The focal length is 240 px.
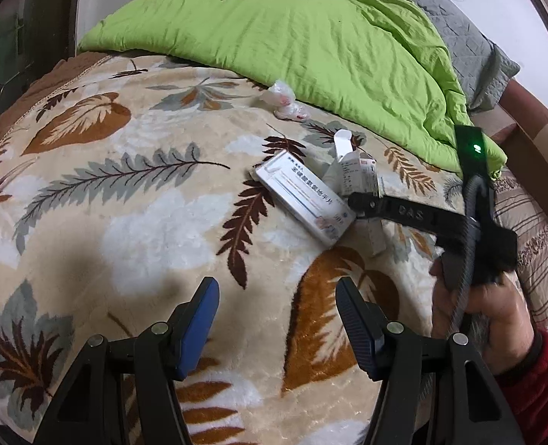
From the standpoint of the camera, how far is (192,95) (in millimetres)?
315

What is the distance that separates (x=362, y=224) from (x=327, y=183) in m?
0.068

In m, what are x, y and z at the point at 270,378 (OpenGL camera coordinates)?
(-0.003, -0.114, -0.144)

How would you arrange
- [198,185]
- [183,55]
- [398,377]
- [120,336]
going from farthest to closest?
[183,55] > [198,185] > [120,336] > [398,377]

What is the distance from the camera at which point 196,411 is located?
0.372 ft

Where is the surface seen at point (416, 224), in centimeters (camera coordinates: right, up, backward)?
(10.6, -0.2, -15.2)

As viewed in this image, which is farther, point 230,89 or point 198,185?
point 230,89

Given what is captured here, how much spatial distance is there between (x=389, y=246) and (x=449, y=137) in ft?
1.769

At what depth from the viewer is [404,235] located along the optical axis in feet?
0.993

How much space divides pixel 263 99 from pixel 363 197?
0.233m

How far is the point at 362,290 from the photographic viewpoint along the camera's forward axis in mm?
222

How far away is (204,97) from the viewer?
321 millimetres

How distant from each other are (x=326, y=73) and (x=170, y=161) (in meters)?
0.384

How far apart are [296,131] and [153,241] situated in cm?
27.8

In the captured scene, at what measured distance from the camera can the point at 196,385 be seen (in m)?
0.125

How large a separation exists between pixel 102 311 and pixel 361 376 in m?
0.215

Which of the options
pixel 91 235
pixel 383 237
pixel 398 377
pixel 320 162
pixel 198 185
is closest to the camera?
pixel 398 377

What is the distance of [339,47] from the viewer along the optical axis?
42.9 centimetres

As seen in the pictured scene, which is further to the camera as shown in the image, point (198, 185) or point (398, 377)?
point (198, 185)

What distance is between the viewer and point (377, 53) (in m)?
0.454

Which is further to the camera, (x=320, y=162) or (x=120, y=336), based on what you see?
(x=320, y=162)

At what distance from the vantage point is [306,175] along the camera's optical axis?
0.254 metres

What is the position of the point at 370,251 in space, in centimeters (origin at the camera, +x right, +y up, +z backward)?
(11.3, -3.4, -25.9)
